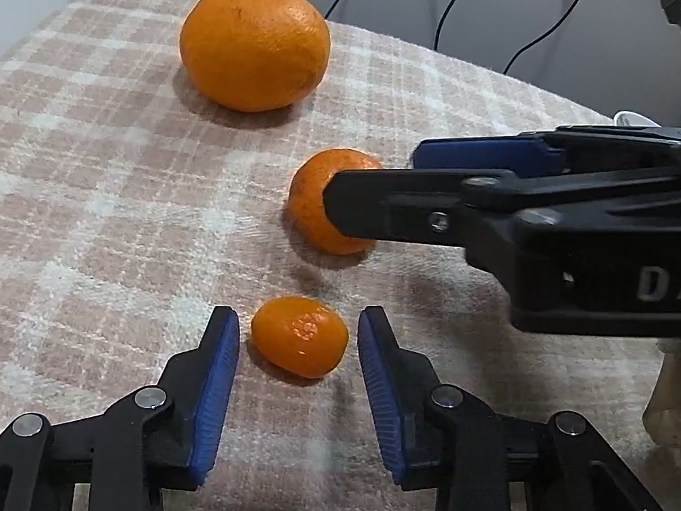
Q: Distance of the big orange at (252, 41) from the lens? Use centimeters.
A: about 16.6 centimeters
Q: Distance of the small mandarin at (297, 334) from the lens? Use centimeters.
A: about 11.5 centimeters
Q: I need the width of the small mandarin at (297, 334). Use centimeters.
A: about 2.8 centimeters
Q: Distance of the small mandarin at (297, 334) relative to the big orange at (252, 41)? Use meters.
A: about 0.119 meters
